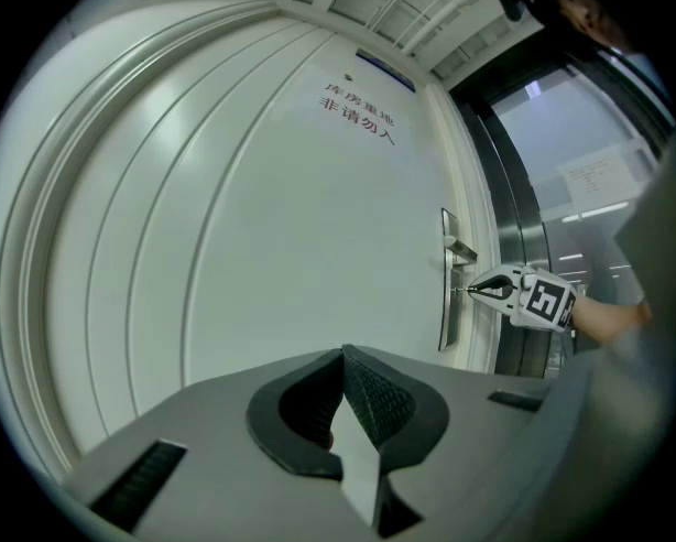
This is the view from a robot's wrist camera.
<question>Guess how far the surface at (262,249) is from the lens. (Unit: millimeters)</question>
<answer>The surface at (262,249) sits about 183 millimeters away.</answer>
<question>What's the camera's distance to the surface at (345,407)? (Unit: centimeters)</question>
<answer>About 20.2 centimeters from the camera.</answer>
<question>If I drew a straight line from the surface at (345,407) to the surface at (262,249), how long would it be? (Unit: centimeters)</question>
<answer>It comes to 24.4 centimeters.</answer>
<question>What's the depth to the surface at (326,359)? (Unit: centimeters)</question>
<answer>About 9.2 centimeters.</answer>
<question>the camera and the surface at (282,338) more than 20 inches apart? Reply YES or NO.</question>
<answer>NO</answer>
